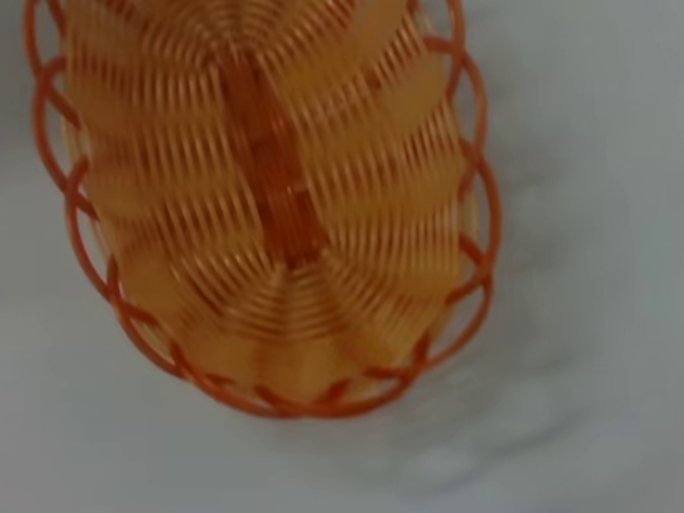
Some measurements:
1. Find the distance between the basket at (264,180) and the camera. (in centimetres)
31.2
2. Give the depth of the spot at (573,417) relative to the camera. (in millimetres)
301
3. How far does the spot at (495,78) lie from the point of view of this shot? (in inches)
13.2
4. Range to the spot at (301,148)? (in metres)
0.314
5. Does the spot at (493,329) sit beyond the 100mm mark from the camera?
Yes
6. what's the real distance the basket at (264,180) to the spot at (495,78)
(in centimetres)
8.6
